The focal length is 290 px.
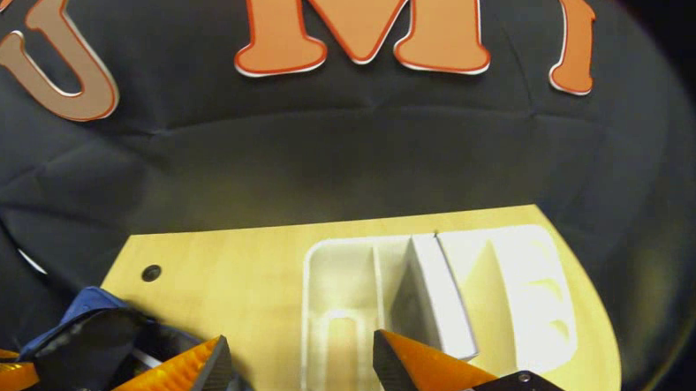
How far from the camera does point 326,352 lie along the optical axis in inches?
14.11

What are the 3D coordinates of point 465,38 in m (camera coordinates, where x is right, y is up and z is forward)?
(0.177, 0.248, 0.315)

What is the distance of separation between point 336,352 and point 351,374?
0.047m

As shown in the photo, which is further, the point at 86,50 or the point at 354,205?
the point at 354,205

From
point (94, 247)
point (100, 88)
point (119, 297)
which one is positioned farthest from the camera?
point (94, 247)

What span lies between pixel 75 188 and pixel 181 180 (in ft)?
0.907

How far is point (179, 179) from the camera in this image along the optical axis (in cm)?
47.1

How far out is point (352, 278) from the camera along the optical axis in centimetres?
39.0

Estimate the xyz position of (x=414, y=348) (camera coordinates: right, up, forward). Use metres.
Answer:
(0.035, -0.079, 0.113)

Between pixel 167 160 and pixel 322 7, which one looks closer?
pixel 322 7

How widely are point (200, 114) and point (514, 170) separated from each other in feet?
2.061

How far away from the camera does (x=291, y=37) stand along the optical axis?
0.303 m

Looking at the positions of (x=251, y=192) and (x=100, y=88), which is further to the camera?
(x=251, y=192)

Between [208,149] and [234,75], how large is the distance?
16.2 centimetres

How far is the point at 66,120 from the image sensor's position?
0.302 meters

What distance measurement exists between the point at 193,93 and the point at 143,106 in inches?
3.61

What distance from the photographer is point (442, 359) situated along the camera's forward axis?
10.0 centimetres

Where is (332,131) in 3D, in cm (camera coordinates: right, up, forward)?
(-2.1, 11.4, 43.9)

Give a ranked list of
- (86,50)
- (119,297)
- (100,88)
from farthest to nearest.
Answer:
(119,297) > (100,88) > (86,50)

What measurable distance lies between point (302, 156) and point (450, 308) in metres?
0.356

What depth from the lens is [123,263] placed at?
0.502 metres

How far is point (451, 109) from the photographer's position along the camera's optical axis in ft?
1.383

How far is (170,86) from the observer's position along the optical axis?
1.058ft
